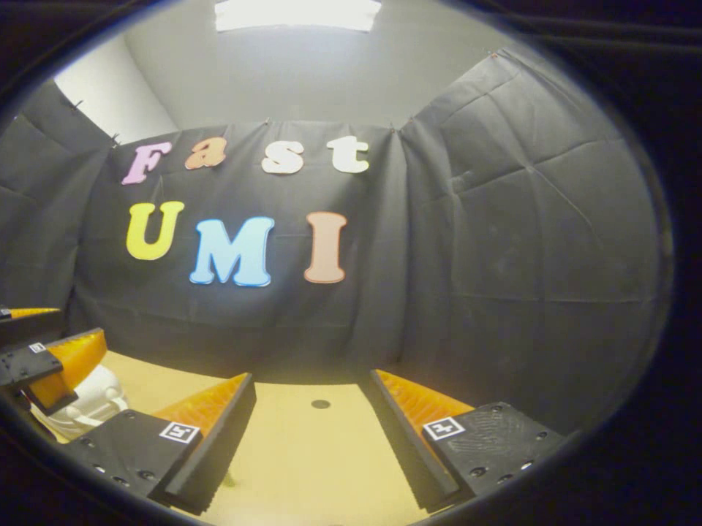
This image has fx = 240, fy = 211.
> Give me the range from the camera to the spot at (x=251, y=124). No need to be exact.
985mm.
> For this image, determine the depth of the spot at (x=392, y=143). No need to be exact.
1071mm.
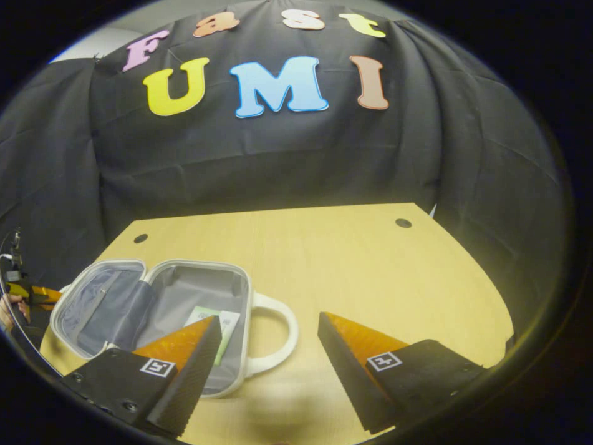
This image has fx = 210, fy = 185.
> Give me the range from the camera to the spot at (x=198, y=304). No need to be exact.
306mm.
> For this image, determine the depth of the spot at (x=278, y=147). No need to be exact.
730mm.
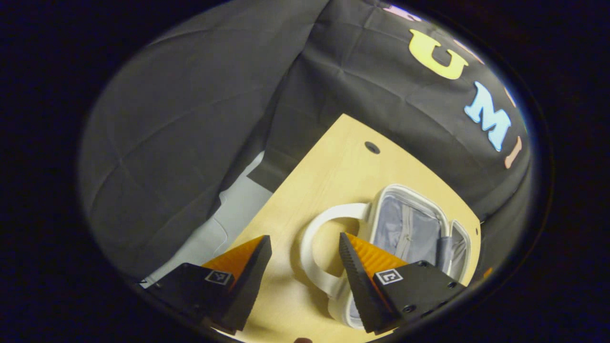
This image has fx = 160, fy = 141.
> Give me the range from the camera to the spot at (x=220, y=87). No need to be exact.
438mm.
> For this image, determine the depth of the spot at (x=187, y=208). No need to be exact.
604mm.
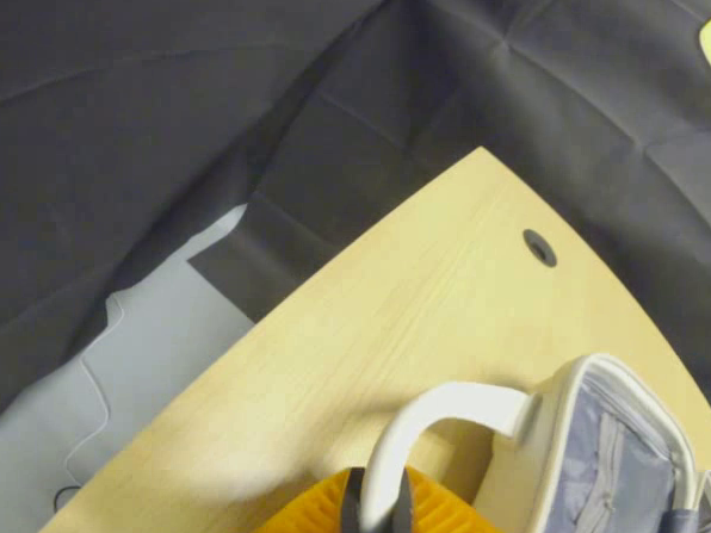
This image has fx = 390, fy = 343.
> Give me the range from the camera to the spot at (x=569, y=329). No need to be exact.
370mm.
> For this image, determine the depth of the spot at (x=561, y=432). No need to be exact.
151mm.
